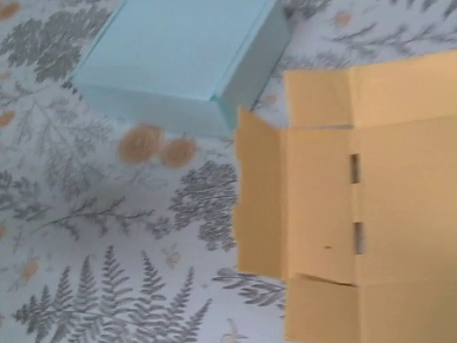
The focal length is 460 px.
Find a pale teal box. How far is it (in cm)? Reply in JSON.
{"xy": [176, 61], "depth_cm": 34.0}
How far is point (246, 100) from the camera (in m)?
0.345
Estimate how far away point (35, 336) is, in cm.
32.2
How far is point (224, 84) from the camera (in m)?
0.315
